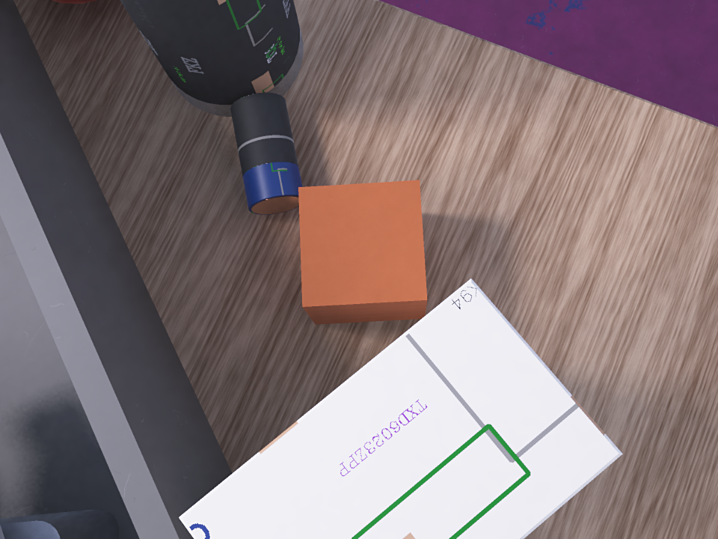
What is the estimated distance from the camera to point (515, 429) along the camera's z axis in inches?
8.57

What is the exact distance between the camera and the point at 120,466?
10.40 inches

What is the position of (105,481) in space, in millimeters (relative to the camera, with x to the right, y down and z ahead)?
(-112, 94, 379)

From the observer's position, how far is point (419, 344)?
0.223m

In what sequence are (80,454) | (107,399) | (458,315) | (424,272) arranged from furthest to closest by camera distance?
(80,454) → (424,272) → (107,399) → (458,315)

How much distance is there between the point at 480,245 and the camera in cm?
39.5

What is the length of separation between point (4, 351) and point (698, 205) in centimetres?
32.5

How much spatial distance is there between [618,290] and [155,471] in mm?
222

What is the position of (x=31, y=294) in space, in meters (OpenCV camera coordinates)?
(-0.152, 0.012, 0.398)

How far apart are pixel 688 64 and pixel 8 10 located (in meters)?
1.051

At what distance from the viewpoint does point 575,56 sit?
1238 mm

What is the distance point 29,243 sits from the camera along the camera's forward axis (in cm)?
28.0

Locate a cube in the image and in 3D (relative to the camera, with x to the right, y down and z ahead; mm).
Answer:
[362,252], at (1, -7, 346)

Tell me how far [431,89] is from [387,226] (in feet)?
0.318

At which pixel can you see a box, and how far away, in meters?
(421, 445), 0.218 meters

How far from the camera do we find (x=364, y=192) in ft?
1.152

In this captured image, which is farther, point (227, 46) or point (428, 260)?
point (428, 260)

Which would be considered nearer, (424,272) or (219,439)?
(424,272)

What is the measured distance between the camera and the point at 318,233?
34.9 centimetres
